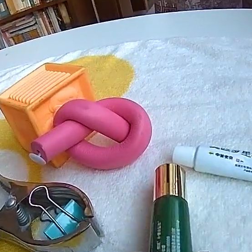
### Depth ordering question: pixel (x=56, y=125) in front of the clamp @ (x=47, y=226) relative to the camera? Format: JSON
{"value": false}

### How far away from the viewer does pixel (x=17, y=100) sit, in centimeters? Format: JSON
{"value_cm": 18.2}

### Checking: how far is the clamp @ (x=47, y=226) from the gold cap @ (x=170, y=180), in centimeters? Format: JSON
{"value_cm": 6.8}

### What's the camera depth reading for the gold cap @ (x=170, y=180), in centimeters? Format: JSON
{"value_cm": 14.1}

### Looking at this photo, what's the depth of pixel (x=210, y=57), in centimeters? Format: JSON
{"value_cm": 26.7}

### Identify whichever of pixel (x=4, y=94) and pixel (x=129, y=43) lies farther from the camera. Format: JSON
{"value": "pixel (x=129, y=43)"}

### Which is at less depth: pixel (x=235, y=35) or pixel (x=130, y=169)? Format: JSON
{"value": "pixel (x=130, y=169)"}

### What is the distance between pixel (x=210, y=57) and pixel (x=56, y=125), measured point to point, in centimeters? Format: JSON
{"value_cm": 17.0}

